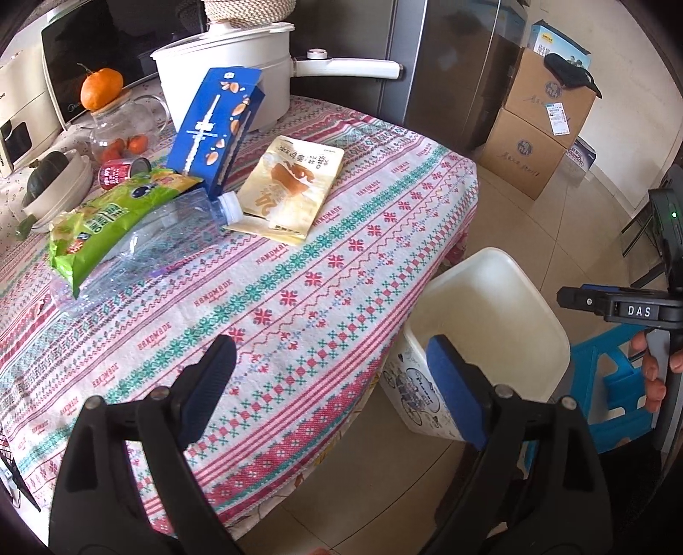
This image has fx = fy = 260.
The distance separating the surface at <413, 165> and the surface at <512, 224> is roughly 0.67 meters.
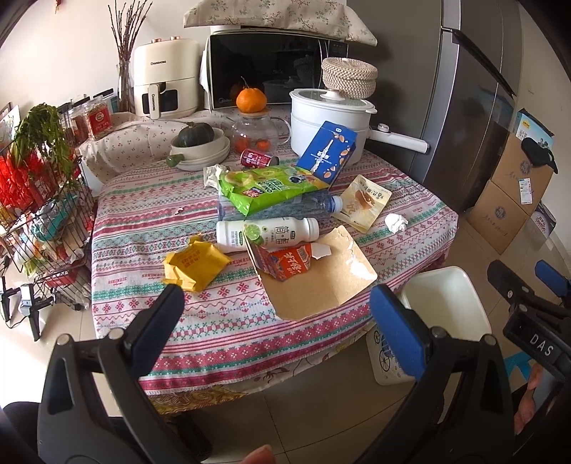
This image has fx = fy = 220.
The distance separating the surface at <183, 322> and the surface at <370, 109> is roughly 0.59 meters.
